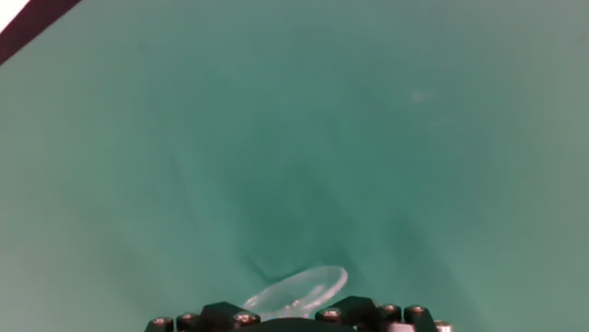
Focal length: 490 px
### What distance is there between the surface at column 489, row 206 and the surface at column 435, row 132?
approx. 5.6 centimeters

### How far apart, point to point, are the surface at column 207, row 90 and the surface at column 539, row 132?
approx. 19.6 centimeters

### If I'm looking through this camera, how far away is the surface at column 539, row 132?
approx. 29.6 centimeters

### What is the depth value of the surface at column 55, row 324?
approx. 29.4 centimeters

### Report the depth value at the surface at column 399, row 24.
approx. 28.4 centimeters

